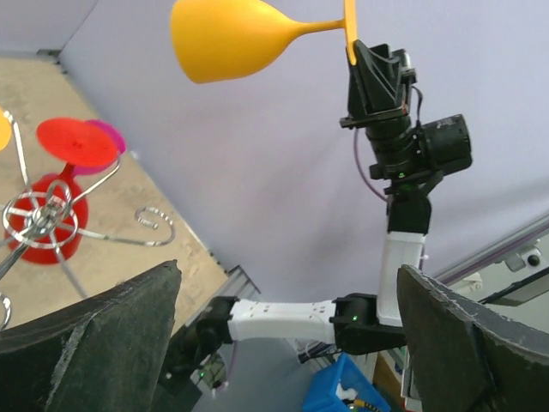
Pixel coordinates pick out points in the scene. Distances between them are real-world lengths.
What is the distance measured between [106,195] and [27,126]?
201 millimetres

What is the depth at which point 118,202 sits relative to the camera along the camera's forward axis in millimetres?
857

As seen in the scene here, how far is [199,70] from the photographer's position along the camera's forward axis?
0.37 m

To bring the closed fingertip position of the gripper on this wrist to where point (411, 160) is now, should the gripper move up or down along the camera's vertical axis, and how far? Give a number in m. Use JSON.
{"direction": "up", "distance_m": 0.084}

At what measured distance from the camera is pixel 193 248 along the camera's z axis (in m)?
0.95

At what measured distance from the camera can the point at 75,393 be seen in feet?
0.27

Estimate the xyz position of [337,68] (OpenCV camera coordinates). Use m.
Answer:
(0.136, -0.295, 0.780)

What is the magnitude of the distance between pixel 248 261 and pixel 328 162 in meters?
0.35

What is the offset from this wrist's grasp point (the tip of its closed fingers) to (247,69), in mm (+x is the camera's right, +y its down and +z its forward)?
(-32, -161, 222)

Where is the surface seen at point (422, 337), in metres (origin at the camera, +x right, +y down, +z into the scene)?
(0.046, 0.041, 0.111)

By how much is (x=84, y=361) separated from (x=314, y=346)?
3.272 ft

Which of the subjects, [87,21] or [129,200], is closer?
[129,200]

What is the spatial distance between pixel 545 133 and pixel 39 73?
1.12 meters

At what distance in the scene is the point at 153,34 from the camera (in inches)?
36.06

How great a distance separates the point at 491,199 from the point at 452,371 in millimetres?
776

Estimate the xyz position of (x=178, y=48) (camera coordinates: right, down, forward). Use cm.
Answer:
(-9.0, -14.9, 35.8)

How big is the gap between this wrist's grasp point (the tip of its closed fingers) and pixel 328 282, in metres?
0.82

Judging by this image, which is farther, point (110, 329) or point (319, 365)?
point (319, 365)

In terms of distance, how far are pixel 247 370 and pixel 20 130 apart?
2.274 ft

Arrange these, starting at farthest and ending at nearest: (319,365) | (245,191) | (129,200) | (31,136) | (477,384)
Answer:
1. (319,365)
2. (245,191)
3. (129,200)
4. (31,136)
5. (477,384)

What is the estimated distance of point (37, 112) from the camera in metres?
0.84

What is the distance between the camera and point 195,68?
14.55 inches

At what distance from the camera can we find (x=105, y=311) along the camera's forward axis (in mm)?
96

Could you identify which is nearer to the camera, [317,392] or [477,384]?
[477,384]

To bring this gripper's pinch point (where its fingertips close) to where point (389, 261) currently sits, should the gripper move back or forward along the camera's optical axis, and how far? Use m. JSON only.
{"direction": "forward", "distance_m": 0.379}

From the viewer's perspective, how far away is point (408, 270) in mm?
130

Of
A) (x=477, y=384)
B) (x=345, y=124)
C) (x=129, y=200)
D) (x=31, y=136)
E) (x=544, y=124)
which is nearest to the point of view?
(x=477, y=384)
